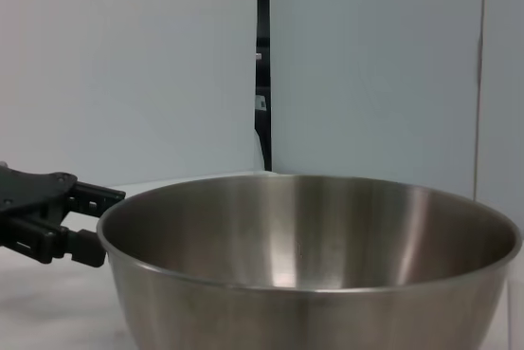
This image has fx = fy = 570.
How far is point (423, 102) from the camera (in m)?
0.696
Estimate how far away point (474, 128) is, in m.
0.644
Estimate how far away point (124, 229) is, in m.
0.332
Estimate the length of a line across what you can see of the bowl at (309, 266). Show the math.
Actual size ≈ 17.8 cm
Edges: (109, 261), (511, 261)
Apparent size = 511 − 109 = 402 px
